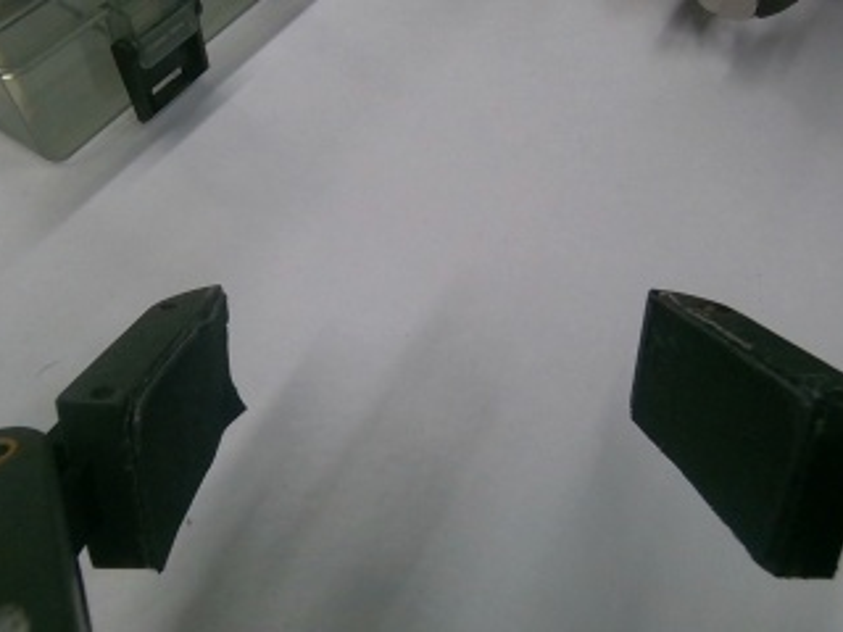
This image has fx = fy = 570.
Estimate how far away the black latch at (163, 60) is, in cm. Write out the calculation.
True span ≈ 2.5 cm
Edges: (123, 85), (200, 39)
Span in pixels = √((200 − 123)² + (85 − 39)²) = 90 px
Distance from the camera = focal length × true span / span in pixels = 570 × 2.5 / 90 = 15.8 cm
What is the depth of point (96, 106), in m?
0.151
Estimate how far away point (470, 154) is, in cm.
17.3
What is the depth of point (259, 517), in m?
0.122
